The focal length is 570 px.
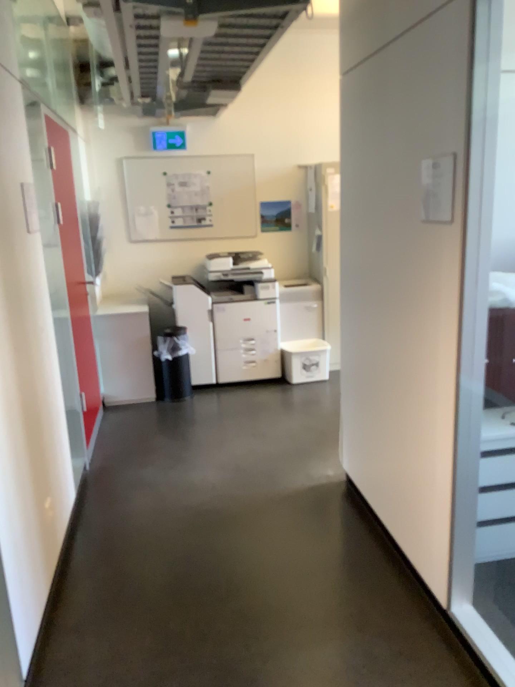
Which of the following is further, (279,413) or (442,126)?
(279,413)

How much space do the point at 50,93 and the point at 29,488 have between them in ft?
7.28

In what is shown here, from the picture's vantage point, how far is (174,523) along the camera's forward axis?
2889mm

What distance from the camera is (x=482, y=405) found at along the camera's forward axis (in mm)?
2166

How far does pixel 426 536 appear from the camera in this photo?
7.19ft

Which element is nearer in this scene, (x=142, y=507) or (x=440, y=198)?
(x=440, y=198)

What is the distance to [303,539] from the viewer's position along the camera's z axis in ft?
8.83

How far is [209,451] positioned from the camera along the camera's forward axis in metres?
3.71

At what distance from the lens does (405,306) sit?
2246 millimetres

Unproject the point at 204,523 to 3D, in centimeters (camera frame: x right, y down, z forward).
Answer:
(-27, 95, 287)

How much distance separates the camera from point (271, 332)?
4.98 meters

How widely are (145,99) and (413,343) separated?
2.80m

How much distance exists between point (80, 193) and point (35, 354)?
2.28 meters

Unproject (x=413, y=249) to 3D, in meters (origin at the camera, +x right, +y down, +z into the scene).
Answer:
(0.59, -0.33, 2.13)

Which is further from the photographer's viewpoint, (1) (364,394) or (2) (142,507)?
(2) (142,507)

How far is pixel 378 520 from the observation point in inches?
109

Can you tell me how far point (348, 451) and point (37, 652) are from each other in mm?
1781

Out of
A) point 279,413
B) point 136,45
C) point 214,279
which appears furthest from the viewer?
point 214,279

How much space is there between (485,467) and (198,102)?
10.3 ft

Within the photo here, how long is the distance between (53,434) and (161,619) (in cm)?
92

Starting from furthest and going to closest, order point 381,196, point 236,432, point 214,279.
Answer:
point 214,279 > point 236,432 > point 381,196

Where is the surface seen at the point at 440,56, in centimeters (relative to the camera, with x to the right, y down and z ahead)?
(59, -89, 181)

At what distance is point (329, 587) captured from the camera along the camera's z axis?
235cm
